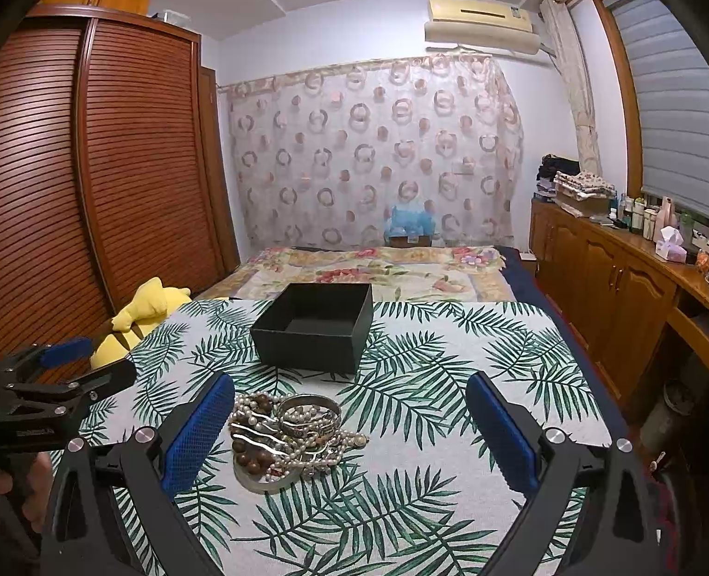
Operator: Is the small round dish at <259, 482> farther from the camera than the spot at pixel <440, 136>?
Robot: nope
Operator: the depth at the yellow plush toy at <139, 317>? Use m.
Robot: 0.632 metres
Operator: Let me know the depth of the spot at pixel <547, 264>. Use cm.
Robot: 168.5 centimetres
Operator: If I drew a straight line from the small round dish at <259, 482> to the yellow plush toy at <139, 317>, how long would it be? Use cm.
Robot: 68.4 centimetres
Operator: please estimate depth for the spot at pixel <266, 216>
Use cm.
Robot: 229.5 centimetres
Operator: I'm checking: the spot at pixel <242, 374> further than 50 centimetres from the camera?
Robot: nope
